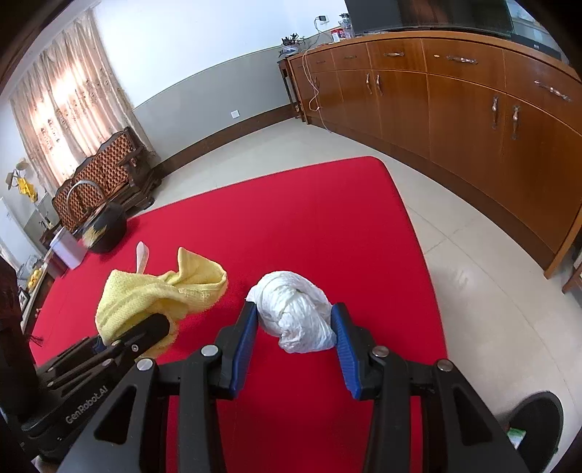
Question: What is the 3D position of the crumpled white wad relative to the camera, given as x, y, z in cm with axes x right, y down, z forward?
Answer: (0.2, 2.9, 10.2)

